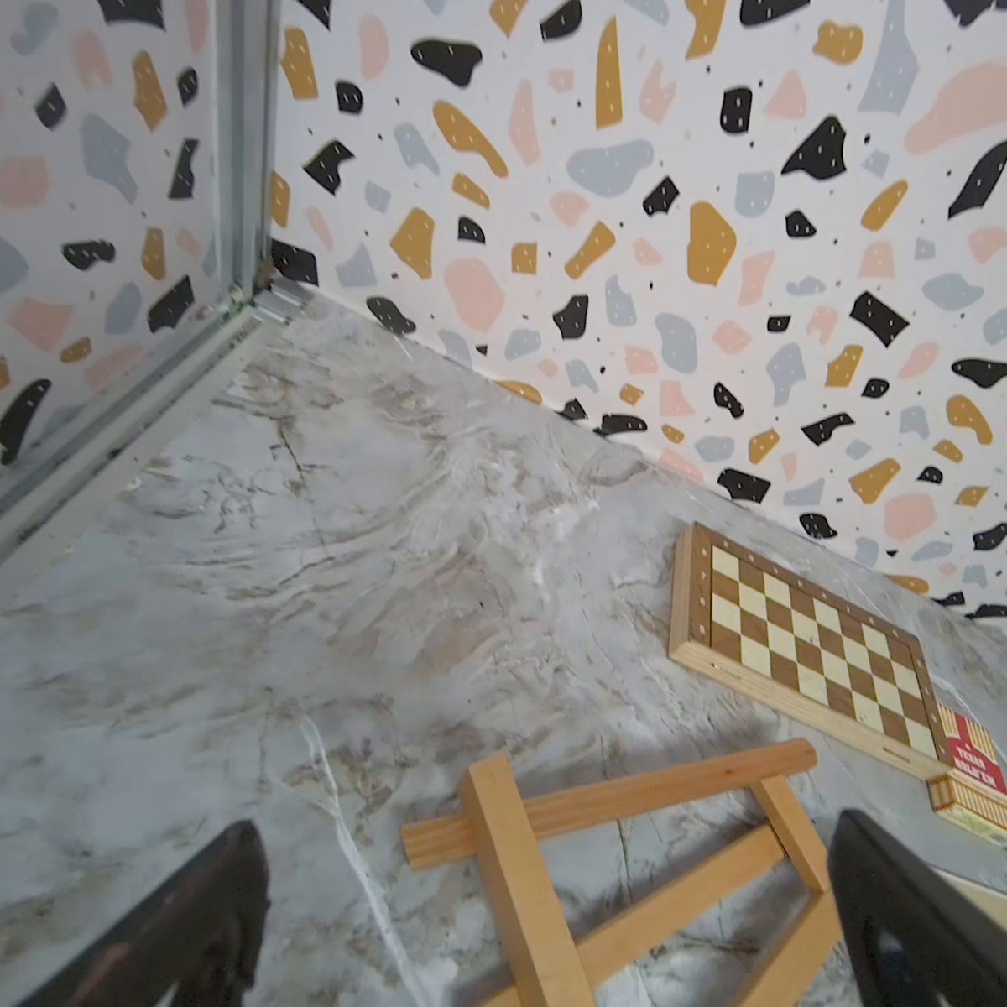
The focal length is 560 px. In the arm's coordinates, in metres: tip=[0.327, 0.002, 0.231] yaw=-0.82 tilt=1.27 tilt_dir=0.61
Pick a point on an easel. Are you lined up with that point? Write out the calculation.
Easel: pixel (522, 880)
Going straight down, the gripper lands at: (347, 996)
Offset right in the picture: about 0.061 m
Offset up in the picture: about 0.036 m
Picture right, in the arm's axes = (cos(yaw), sin(yaw)) = (cos(-0.82), sin(-0.82)) = (0.682, -0.731)
Picture up, in the arm's axes = (-sin(yaw), cos(yaw)) = (0.731, 0.682)
Move = offset right * picture right + offset up * picture up = 0.061 * (0.682, -0.731) + 0.036 * (0.731, 0.682) = (0.068, -0.020) m
Target = tip + move = (0.327, 0.002) + (0.068, -0.020) = (0.395, -0.018) m
Distance to move = sqrt(0.068^2 + (-0.020)^2) = 0.071 m
Lined up (within 0.02 m)? 0.071 >= 0.02, so no
